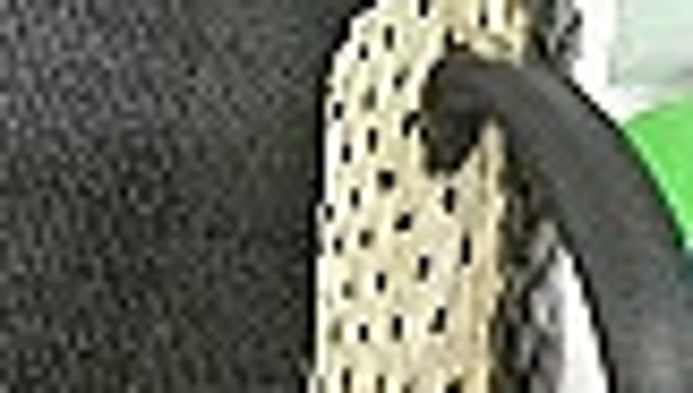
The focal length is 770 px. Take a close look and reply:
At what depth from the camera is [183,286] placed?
280 mm

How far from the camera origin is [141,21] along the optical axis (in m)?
0.29

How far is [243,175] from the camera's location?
0.29 metres

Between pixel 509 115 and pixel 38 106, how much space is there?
203 millimetres

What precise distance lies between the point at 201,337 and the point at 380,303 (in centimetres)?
8.8

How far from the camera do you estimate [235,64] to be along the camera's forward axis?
11.89 inches

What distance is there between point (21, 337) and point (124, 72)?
95mm

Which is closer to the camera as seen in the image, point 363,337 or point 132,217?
point 363,337

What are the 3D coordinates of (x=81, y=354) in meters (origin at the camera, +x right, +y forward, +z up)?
(-0.084, 0.266, -0.051)

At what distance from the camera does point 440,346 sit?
0.17 meters

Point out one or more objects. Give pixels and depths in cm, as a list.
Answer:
- basket [414,269]: 19.5 cm

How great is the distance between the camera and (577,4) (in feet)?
0.48

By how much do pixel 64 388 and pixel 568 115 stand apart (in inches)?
8.21

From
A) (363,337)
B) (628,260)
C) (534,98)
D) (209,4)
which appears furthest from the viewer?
(209,4)

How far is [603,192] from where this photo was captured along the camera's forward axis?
0.312 ft

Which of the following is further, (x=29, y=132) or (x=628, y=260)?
(x=29, y=132)

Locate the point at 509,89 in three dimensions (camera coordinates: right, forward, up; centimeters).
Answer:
(2.7, 12.4, 1.8)

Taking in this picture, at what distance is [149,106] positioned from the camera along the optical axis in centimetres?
28.8
